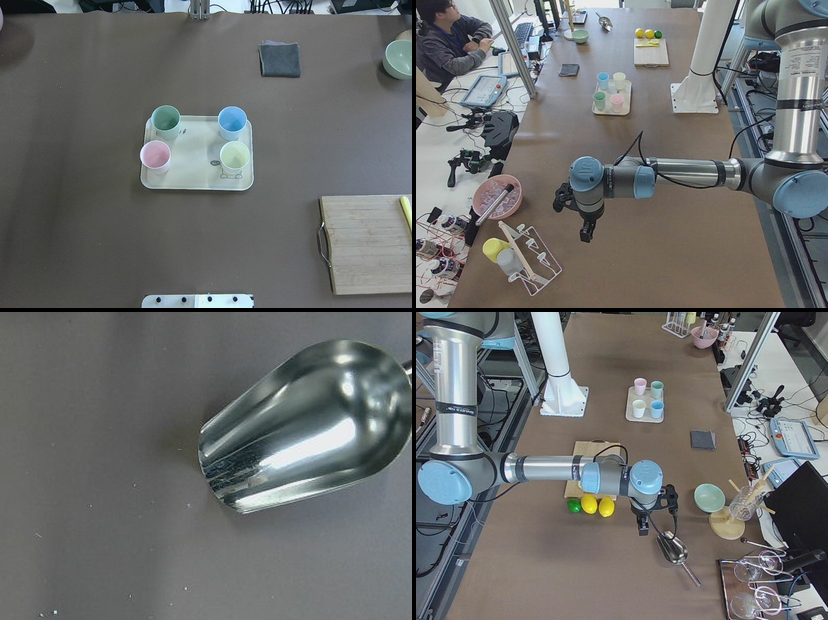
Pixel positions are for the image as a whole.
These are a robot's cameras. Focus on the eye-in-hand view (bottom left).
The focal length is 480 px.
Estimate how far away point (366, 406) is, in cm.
32.5
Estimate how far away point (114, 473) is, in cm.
36.7
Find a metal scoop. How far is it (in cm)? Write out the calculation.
Location: (309, 424)
Opposite edges: (333, 341), (385, 467)
Apparent span = √((385 − 333)² + (467 − 341)²) = 136 px
Actual span ≈ 9.0 cm
Distance from the camera = focal length × actual span / apparent span = 480 × 9.0 / 136 = 31.8 cm
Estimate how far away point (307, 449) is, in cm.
33.2
